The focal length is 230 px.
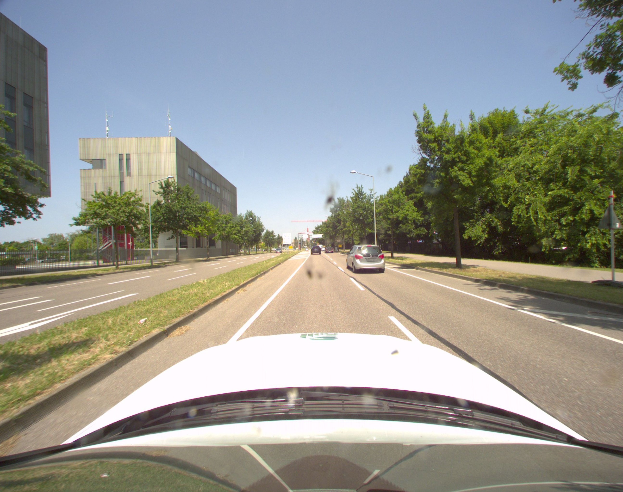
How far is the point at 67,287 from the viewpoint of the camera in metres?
11.7

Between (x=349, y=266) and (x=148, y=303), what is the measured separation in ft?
37.4

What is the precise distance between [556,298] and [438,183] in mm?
7300

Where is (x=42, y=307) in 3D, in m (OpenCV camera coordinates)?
(-8.01, 1.82, 6.84)

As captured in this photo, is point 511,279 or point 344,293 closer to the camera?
point 344,293

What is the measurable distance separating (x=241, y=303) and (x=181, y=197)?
103 ft

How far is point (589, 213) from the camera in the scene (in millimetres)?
13198

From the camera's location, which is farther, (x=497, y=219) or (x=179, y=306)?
(x=497, y=219)

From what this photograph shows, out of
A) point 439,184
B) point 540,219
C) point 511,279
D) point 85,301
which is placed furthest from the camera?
point 540,219

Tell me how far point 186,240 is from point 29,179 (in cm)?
5401

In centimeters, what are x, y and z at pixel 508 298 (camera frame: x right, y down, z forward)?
(524, 146, 636)

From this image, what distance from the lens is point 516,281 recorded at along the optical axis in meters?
8.14

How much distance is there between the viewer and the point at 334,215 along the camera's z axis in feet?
181

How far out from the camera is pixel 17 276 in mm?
18528

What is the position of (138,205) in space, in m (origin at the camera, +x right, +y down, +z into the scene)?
(-17.86, -3.89, 23.43)

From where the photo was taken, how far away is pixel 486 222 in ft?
60.0

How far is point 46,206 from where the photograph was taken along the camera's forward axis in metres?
15.3

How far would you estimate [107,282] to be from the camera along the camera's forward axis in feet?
42.8

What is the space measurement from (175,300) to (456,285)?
9103 mm

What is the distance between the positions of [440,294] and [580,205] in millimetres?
13193

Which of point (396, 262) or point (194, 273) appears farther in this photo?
point (396, 262)

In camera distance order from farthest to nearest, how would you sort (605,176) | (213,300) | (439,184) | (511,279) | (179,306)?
1. (605,176)
2. (439,184)
3. (511,279)
4. (213,300)
5. (179,306)

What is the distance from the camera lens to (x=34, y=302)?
7.72 metres
